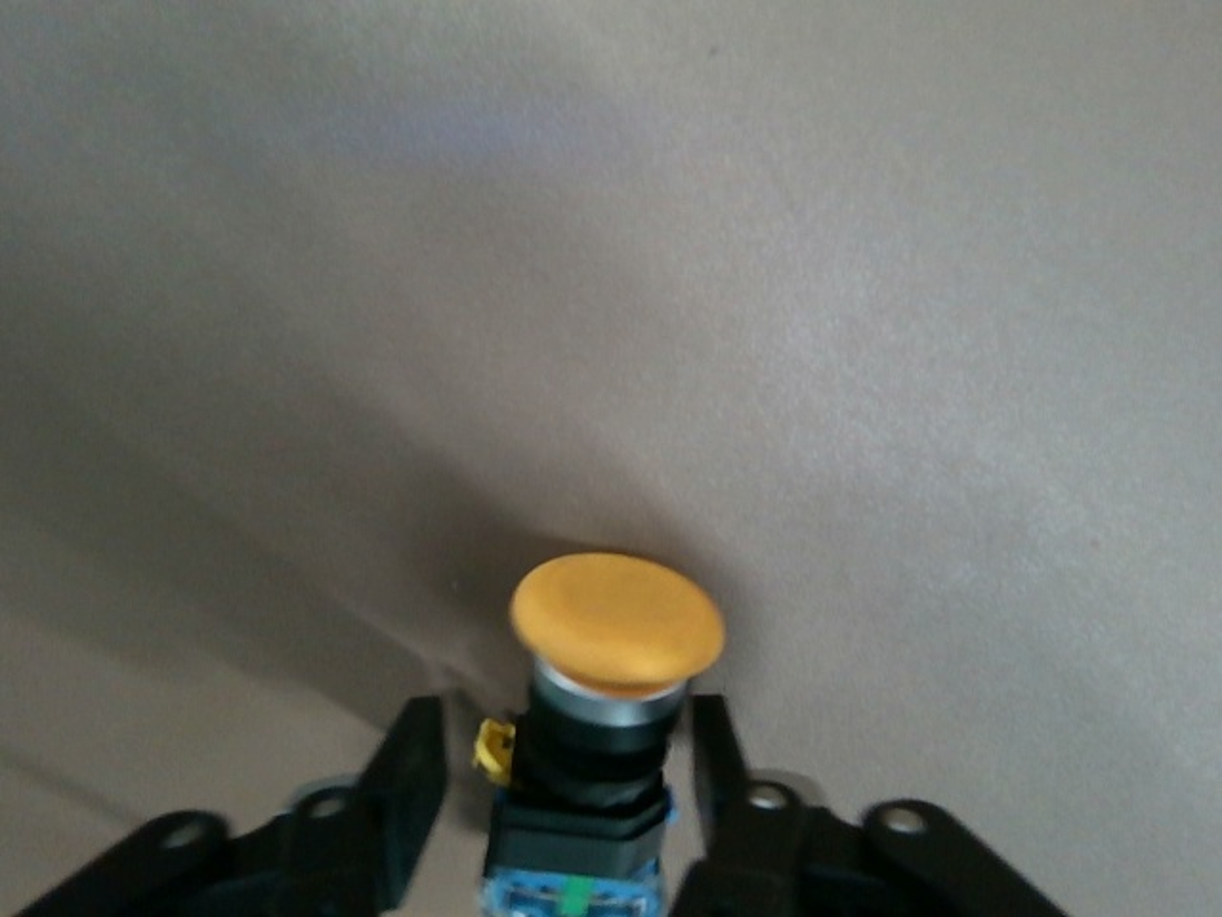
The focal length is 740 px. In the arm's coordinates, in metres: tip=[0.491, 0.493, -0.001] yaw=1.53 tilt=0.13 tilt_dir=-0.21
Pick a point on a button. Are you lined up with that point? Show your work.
Button: pixel (615, 621)
Going straight down, the gripper lands at: (566, 730)
Offset right in the picture ≈ 0.012 m
Offset up in the picture ≈ 0.039 m
Picture right, in the arm's axes = (cos(yaw), sin(yaw)) = (cos(1.53), sin(1.53)) = (0.041, 0.999)
Picture up, in the arm's axes = (-sin(yaw), cos(yaw)) = (-0.999, 0.041)
Move = offset right × picture right + offset up × picture up = 0.012 × (0.041, 0.999) + 0.039 × (-0.999, 0.041) = (-0.038, 0.014) m
Goal = tip + move = (0.491, 0.493) + (-0.038, 0.014) = (0.453, 0.507) m
Length of the move = √((-0.038)² + 0.014²) = 0.040 m
Lined up (within 0.02 m)? 0.040 ≥ 0.02, so no
